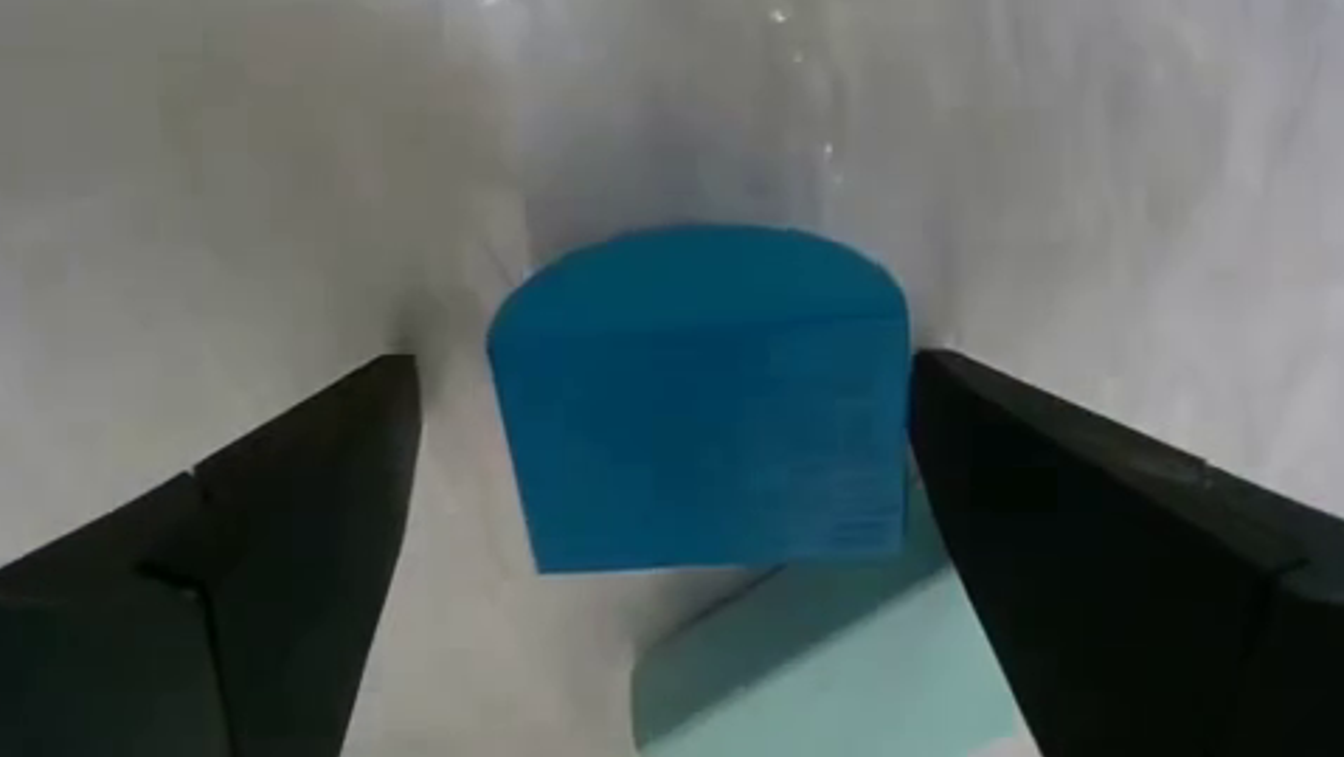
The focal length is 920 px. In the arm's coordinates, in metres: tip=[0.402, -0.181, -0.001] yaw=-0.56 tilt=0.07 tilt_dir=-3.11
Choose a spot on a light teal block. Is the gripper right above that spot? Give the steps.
Light teal block: pixel (847, 662)
Spot straight below the gripper: (691, 404)
Gap right in the image ≈ 0.020 m
Gap up in the image ≈ -0.032 m
Image right, in the arm's axes = (cos(yaw), sin(yaw)) = (cos(-0.56), sin(-0.56)) = (0.847, -0.531)
Image up, in the arm's axes = (-sin(yaw), cos(yaw)) = (0.531, 0.847)
Move = gap right × image right + gap up × image up = 0.020 × (0.847, -0.531) + (-0.032) × (0.531, 0.847) = (0.000, -0.038) m
Target = tip + move = (0.402, -0.181) + (0.000, -0.038) = (0.402, -0.219) m
Distance to move = √(0.000² + (-0.038)²) = 0.038 m
Lined up (within 0.02 m)? 0.038 ≥ 0.02, so no
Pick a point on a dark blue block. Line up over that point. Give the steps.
Dark blue block: pixel (698, 395)
Spot straight below the gripper: (691, 404)
Gap right in the image ≈ 0.000 m
Gap up in the image ≈ 0.009 m
Image right, in the arm's axes = (cos(yaw), sin(yaw)) = (cos(-0.56), sin(-0.56)) = (0.847, -0.531)
Image up, in the arm's axes = (-sin(yaw), cos(yaw)) = (0.531, 0.847)
Move = gap right × image right + gap up × image up = 0.000 × (0.847, -0.531) + 0.009 × (0.531, 0.847) = (0.005, 0.008) m
Target = tip + move = (0.402, -0.181) + (0.005, 0.008) = (0.407, -0.173) m
Distance to move = √(0.005² + 0.008²) = 0.009 m
Lined up already (within 0.02 m)? 0.009 < 0.02, so yes
